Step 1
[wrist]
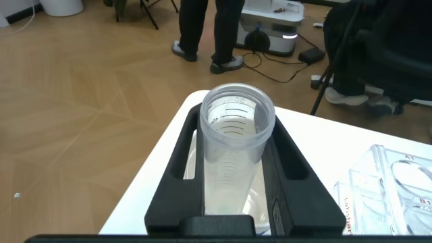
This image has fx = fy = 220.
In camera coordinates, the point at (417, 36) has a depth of 70 cm.
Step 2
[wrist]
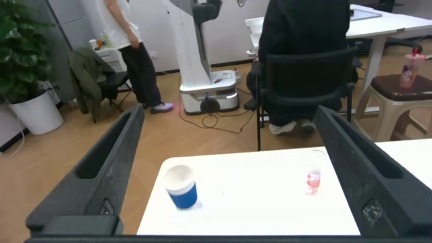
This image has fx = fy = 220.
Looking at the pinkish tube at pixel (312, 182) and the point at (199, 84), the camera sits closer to the pinkish tube at pixel (312, 182).
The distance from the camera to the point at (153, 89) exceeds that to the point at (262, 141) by 54 cm.
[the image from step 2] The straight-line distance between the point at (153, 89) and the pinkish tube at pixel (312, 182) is 205 cm.
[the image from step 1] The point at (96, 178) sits 98 cm from the camera.
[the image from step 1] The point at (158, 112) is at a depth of 127 cm.
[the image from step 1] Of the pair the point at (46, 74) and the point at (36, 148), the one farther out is the point at (46, 74).
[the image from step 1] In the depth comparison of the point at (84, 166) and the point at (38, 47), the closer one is the point at (84, 166).
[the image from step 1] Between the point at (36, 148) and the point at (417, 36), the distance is 163 cm.
